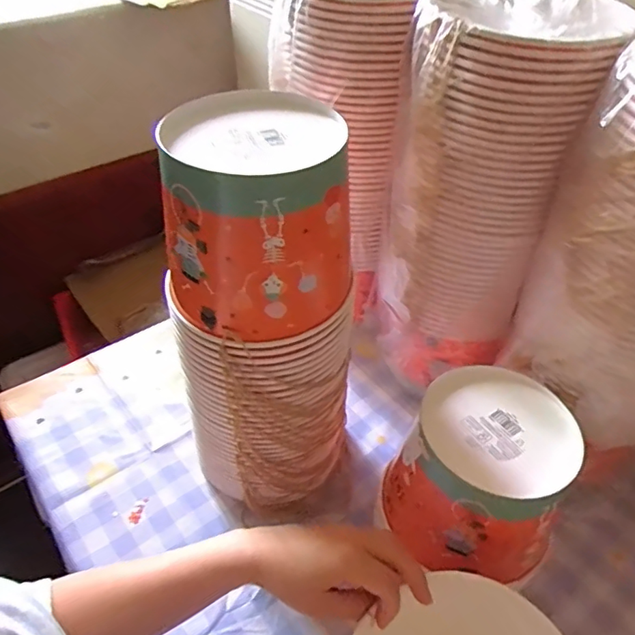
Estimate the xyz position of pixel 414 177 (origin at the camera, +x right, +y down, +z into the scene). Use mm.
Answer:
(90, -129, 488)

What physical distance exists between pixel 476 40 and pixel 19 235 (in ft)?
3.249

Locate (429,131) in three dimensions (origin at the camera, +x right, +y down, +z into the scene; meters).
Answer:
(0.097, -0.161, 0.459)

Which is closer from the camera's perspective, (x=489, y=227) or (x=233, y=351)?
(x=233, y=351)

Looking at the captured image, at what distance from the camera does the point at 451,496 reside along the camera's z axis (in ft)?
1.362

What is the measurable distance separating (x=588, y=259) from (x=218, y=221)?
27.6 cm

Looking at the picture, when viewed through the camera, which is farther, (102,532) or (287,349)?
(102,532)

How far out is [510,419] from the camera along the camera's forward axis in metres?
0.455

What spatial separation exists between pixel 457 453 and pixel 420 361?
0.205 metres

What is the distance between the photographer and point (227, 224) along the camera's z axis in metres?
0.347

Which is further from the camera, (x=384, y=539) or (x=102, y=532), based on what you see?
(x=102, y=532)

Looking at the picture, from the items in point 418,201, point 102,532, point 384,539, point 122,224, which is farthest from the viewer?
point 122,224

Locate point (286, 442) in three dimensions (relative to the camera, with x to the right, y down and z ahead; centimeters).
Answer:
(-2.9, 11.7, 49.7)

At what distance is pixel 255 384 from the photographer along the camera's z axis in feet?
1.433

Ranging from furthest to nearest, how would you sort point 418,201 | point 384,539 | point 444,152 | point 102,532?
point 102,532 > point 418,201 > point 444,152 > point 384,539

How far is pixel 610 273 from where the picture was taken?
381 millimetres

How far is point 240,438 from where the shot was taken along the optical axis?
0.490 metres

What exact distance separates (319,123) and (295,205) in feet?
0.298

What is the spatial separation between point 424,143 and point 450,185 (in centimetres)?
4.4

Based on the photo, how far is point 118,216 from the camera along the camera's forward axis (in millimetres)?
1152

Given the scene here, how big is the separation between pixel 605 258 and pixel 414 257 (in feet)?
0.605

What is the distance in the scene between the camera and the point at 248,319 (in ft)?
1.292

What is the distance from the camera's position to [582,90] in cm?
39.7
